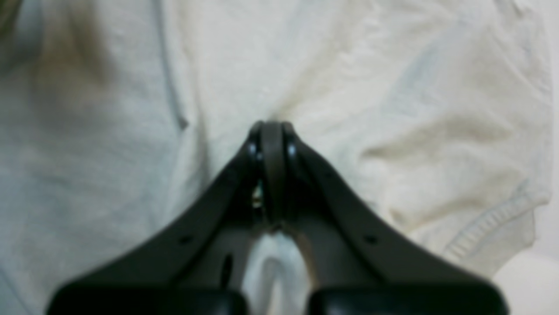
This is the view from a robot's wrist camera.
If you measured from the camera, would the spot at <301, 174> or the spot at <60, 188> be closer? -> The spot at <301, 174>
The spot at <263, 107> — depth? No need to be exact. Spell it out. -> One hundred thirty-one millimetres
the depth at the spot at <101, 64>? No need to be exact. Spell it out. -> One hundred twenty-six millimetres
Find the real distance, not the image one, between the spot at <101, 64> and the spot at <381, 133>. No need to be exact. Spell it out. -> One hundred fifty-seven millimetres
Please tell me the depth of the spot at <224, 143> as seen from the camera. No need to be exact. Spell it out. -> One hundred twenty-six millimetres
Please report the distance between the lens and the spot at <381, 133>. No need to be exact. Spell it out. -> One hundred thirty-five millimetres
